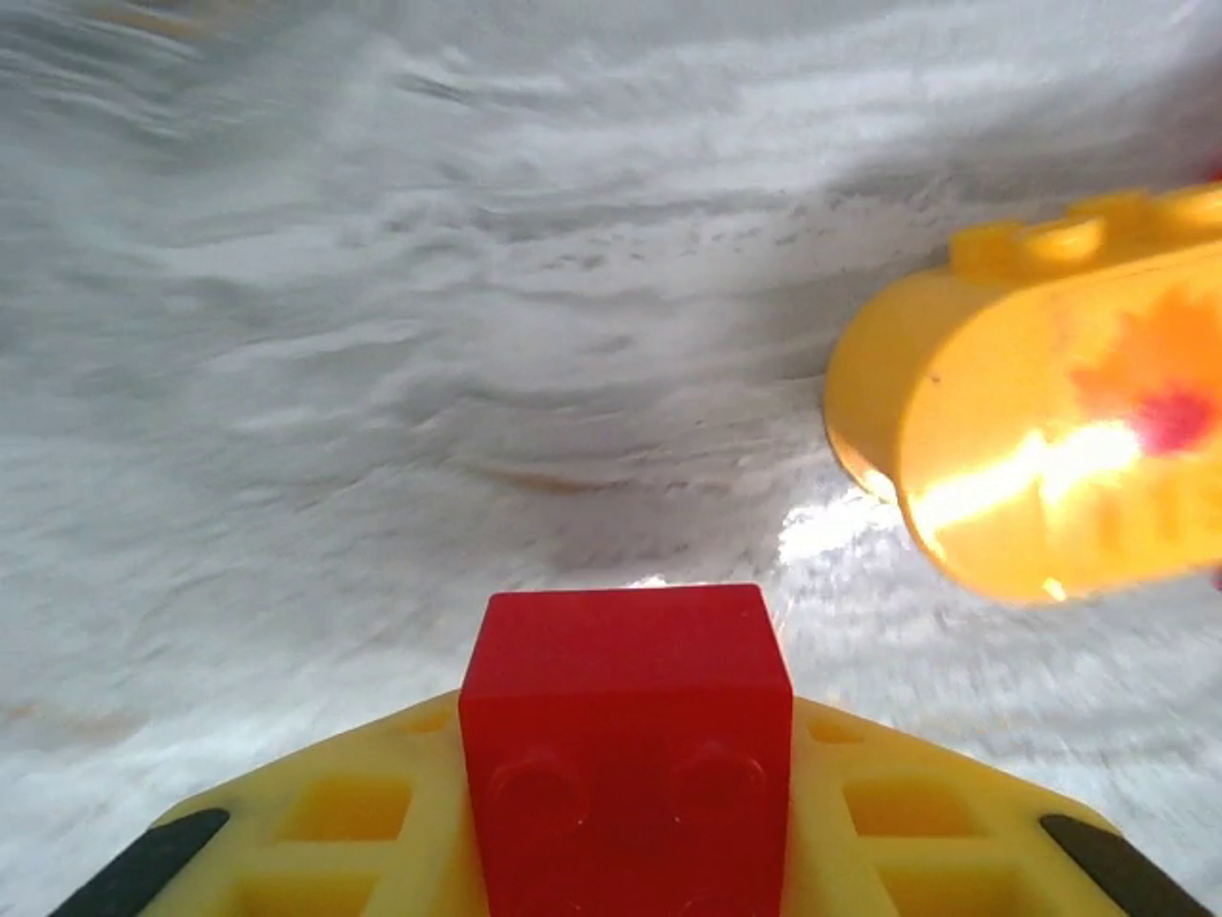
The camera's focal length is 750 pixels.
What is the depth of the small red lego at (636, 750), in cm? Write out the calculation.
Physical span ~ 3.0 cm
Edges: (464, 750), (789, 750)
Span in pixels = 789 - 464 = 325 px
Distance = focal length * physical span / span in pixels = 750 * 3.0 / 325 = 6.9 cm
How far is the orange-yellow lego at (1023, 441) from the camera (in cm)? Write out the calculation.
Physical span ~ 4.4 cm
Edges: (1023, 226), (1023, 602)
Span in pixels = 602 - 226 = 376 px
Distance = focal length * physical span / span in pixels = 750 * 4.4 / 376 = 8.8 cm
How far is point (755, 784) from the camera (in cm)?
6.8
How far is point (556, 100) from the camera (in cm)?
10.1
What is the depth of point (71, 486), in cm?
11.7
